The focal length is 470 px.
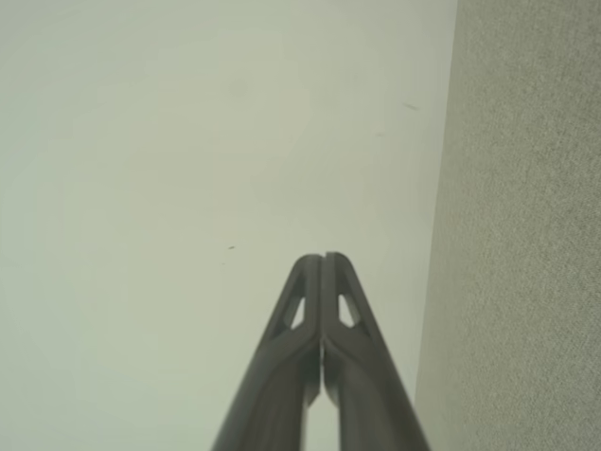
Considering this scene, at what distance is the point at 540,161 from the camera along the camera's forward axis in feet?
0.744

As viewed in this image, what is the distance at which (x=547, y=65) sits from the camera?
21.9cm

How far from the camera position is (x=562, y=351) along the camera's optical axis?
0.691ft

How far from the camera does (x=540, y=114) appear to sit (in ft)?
0.740

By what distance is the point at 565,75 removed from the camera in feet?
0.663

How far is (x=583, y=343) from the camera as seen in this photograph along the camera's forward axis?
195 millimetres

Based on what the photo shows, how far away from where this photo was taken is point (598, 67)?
178 mm

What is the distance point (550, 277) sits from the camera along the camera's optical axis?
221 mm

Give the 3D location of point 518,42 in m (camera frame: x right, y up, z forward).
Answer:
(0.120, 0.101, 0.252)

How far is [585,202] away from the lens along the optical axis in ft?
0.629

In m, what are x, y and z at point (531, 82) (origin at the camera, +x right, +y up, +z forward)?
(0.120, 0.074, 0.235)
